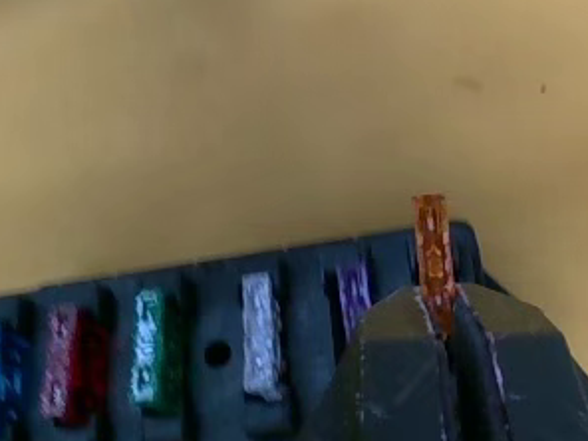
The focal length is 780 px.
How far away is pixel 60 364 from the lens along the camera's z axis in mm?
133

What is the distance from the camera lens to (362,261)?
131mm

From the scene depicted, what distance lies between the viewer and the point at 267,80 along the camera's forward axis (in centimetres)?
18.2

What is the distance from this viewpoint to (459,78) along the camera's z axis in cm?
17.1

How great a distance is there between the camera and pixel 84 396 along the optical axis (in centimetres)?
13.2

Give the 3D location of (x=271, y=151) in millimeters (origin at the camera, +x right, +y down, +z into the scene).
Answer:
(-5, -15, 175)

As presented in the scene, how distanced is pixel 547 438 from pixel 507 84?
0.387ft

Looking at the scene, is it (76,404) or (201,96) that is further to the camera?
(201,96)

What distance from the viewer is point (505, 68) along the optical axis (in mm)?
170

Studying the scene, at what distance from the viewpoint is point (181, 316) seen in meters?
0.136

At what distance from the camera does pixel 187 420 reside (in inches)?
5.03

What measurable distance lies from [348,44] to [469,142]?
1.50 inches

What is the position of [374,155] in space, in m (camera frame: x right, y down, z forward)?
(0.018, -0.014, 0.169)

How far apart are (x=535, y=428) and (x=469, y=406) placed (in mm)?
10

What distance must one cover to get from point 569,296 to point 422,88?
0.057 metres

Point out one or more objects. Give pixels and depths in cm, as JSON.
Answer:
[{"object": "orange fuse", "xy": [430, 253], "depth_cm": 11.0}]

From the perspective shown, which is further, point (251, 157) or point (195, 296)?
point (251, 157)
